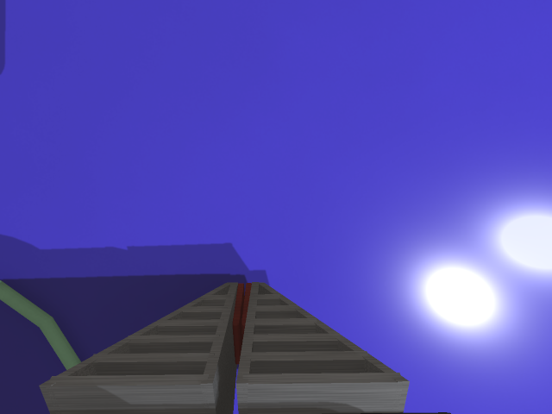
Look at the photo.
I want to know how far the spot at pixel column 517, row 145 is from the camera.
12.6cm
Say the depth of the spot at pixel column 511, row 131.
12.5cm
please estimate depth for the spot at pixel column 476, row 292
12.7cm
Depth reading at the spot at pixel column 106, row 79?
11.8cm
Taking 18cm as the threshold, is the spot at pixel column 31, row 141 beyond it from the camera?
no
